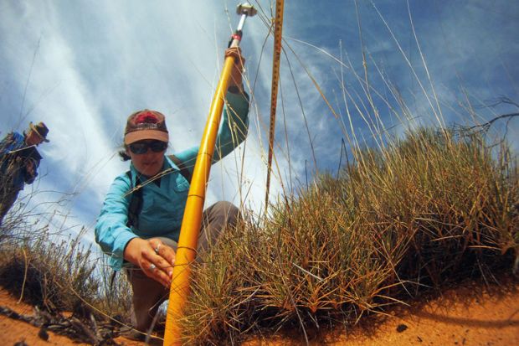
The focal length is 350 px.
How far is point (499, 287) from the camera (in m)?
0.73
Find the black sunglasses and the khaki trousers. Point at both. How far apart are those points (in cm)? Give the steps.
Black sunglasses: at (147, 145), depth ≈ 134.8 cm
Khaki trousers: at (155, 289), depth ≈ 126.3 cm
Difference in the image plane ≈ 52.8 cm
Depth difference = 134.8 − 126.3 = 8.5 cm
Total distance = √(difference in the image plane² + depth difference²) = √(52.8² + 8.5²) = 53.5 cm
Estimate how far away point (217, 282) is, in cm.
80.7
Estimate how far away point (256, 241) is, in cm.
87.3
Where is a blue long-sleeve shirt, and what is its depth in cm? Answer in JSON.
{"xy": [162, 193], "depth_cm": 132.2}
